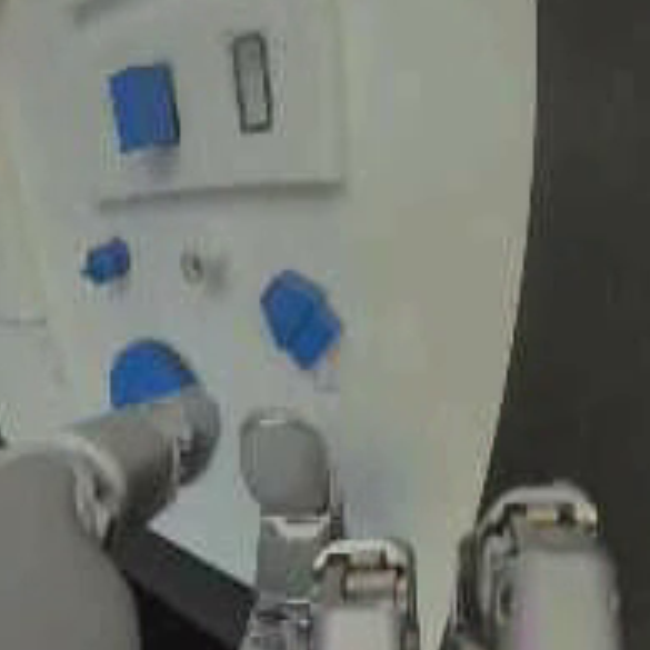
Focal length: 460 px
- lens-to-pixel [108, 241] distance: 8 in
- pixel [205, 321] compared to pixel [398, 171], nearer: Pixel [398, 171]
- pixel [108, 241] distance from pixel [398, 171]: 5 in
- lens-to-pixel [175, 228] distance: 7 in
